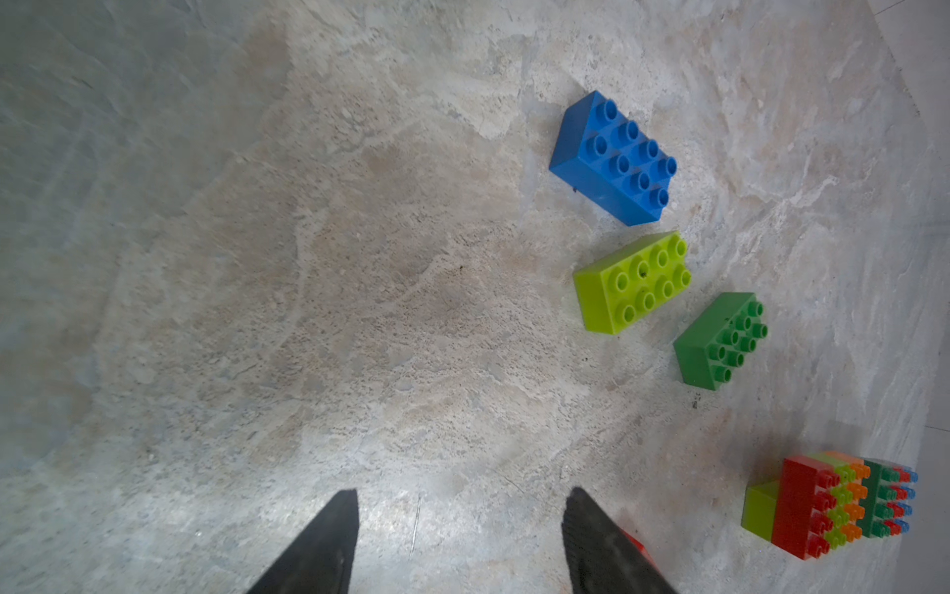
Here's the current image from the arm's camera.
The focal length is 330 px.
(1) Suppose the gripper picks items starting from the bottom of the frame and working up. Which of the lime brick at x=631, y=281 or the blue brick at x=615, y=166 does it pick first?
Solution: the lime brick
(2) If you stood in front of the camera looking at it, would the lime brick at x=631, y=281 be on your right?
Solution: no
